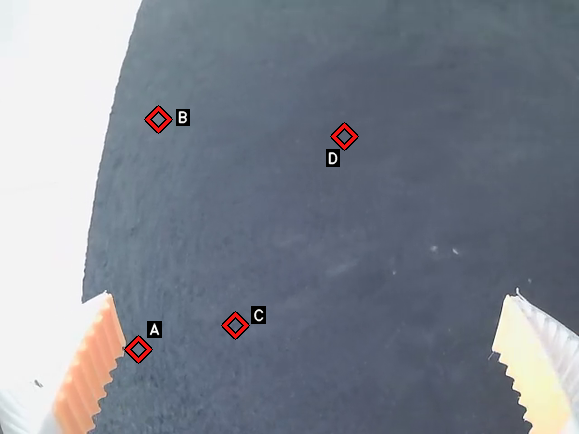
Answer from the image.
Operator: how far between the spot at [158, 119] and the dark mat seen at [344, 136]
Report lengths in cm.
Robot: 18.2
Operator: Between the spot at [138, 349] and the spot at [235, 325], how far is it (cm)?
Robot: 8.1
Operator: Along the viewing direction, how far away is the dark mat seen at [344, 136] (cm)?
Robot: 42.1
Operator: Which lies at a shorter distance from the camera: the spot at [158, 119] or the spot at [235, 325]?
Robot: spot at [235, 325]
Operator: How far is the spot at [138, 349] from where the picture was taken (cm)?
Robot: 35.4
